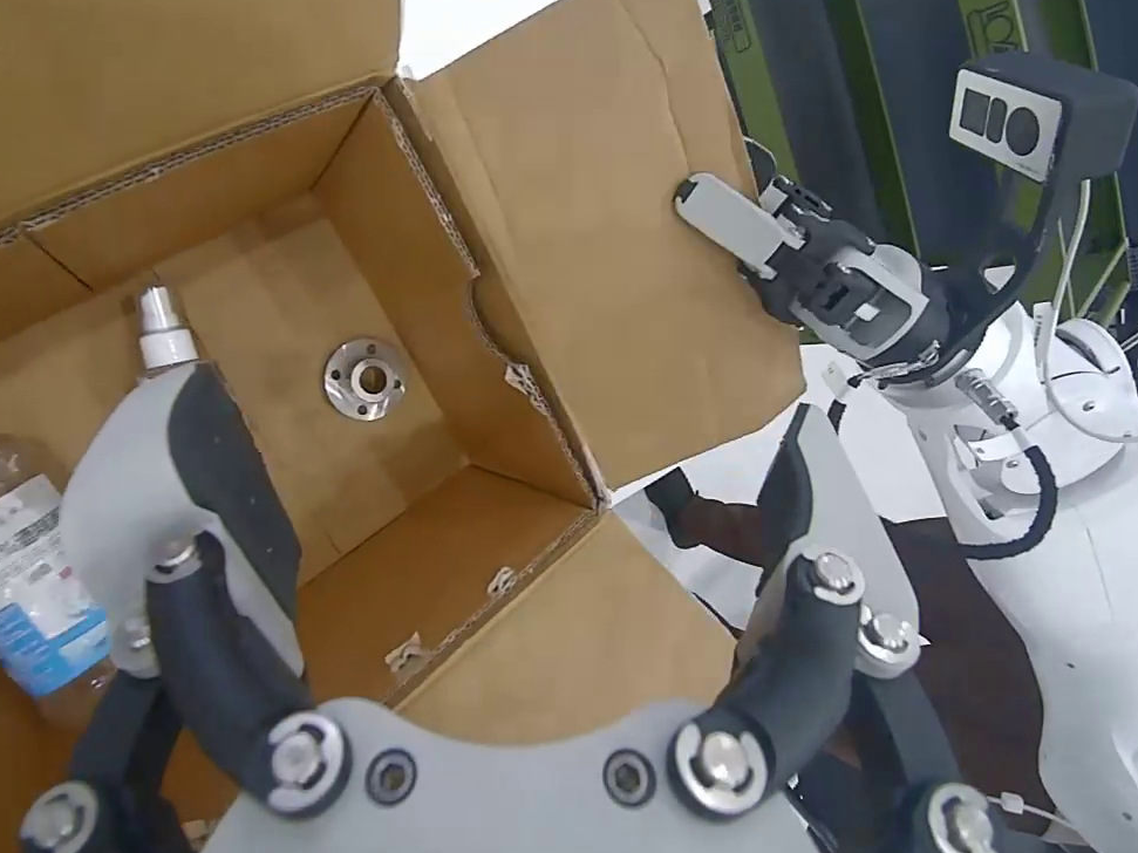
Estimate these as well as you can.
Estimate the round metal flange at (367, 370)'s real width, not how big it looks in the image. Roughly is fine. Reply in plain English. It measures about 5 cm.
